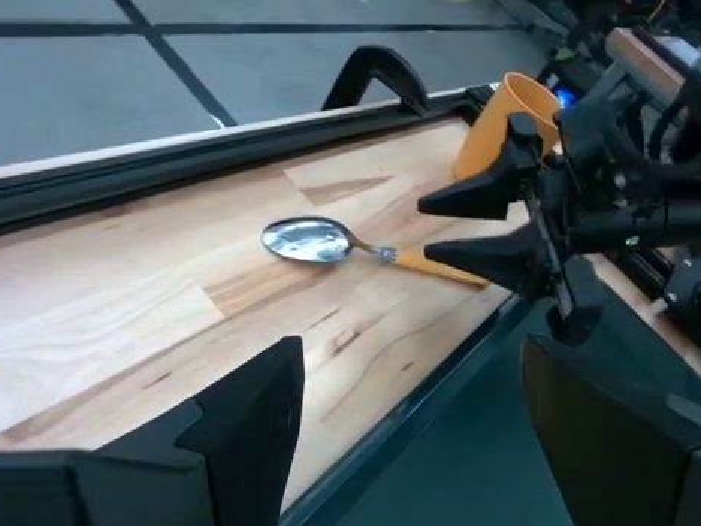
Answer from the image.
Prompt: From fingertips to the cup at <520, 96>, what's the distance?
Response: Roughly 41.5 centimetres.

